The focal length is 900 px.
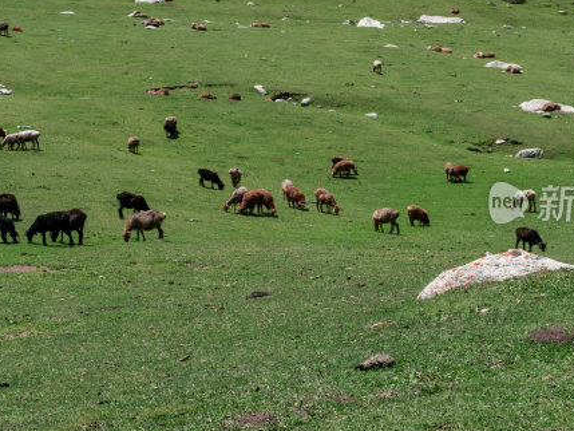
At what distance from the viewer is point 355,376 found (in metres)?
18.4

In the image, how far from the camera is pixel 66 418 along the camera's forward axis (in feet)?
57.9

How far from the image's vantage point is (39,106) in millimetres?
56208

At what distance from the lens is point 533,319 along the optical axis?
2041cm

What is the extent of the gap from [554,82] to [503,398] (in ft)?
193

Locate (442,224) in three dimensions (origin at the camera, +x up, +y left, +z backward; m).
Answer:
(-0.42, -7.54, -43.98)

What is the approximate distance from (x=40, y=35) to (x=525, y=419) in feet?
221

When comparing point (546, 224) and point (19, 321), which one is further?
point (546, 224)

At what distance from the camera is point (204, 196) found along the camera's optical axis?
149ft

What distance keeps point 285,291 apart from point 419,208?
16571 mm

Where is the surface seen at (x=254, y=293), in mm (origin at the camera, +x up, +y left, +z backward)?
(-2489, 1029, -28538)

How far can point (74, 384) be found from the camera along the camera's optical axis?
20.1 m

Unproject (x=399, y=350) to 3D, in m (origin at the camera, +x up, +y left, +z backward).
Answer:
(-2.95, -2.46, -19.81)

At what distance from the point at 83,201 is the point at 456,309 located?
924 inches

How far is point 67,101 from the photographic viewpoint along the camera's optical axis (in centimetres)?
5822

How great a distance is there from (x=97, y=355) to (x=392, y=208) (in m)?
25.7

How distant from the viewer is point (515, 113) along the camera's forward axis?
62449 mm

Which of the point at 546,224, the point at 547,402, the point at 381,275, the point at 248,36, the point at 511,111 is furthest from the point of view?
the point at 248,36

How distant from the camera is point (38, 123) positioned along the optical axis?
52.6 metres

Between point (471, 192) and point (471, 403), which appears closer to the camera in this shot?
point (471, 403)

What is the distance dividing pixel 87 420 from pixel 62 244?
20.5 metres

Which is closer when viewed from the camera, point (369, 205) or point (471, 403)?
point (471, 403)

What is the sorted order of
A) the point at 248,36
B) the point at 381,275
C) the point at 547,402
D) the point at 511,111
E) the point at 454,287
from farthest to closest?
1. the point at 248,36
2. the point at 511,111
3. the point at 381,275
4. the point at 454,287
5. the point at 547,402
